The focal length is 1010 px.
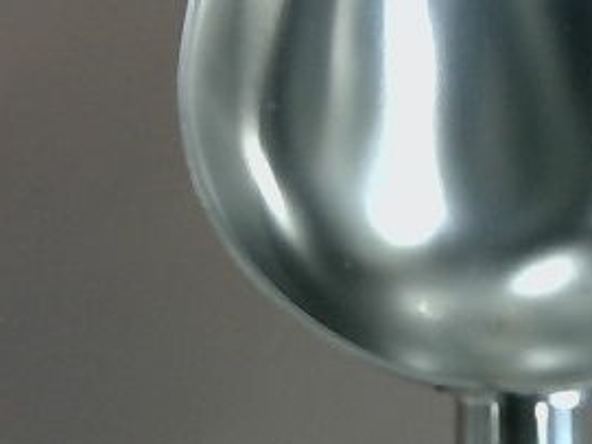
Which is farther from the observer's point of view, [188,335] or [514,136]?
[188,335]

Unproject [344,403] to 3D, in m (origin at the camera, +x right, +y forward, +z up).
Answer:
(0.016, 0.333, -0.060)

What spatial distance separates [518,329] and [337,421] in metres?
0.20

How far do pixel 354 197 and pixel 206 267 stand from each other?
19.6cm

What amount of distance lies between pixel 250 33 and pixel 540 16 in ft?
0.15

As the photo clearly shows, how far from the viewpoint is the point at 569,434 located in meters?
0.13

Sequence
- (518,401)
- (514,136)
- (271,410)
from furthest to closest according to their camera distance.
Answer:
(271,410) > (514,136) > (518,401)

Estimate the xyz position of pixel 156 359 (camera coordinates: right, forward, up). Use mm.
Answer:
(-45, 338, -45)

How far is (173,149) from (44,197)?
44mm

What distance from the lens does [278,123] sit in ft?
0.49

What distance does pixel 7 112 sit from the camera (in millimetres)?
348

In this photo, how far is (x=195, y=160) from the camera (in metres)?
0.15

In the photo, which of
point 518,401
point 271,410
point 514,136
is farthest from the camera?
point 271,410

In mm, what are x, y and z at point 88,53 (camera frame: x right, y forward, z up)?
(-68, 348, 56)

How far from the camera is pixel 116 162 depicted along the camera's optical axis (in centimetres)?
34.5

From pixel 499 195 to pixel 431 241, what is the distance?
0.01m

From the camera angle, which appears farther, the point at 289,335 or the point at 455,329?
the point at 289,335

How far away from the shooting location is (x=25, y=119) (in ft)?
1.14

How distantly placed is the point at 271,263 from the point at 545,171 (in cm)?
4.3

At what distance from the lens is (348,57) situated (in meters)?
0.15

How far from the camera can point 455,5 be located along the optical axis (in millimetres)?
158

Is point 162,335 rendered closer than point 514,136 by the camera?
No

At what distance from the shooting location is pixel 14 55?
350 mm
